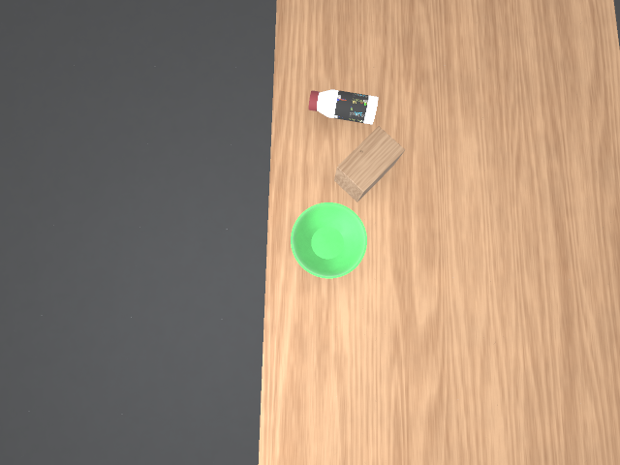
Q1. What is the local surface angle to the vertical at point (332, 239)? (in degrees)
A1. 90

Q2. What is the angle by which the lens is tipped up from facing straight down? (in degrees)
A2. 8

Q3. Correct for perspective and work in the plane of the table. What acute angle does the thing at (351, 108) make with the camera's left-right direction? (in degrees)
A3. 10

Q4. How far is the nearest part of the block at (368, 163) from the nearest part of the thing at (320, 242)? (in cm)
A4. 2.7

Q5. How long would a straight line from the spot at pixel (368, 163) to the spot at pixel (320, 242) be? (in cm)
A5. 14.3

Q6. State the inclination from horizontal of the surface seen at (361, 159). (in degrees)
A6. 0

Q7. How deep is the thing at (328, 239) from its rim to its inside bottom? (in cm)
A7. 4.4

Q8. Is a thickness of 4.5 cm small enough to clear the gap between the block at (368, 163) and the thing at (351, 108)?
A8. no

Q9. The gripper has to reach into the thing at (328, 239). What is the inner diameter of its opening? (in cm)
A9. 10.6

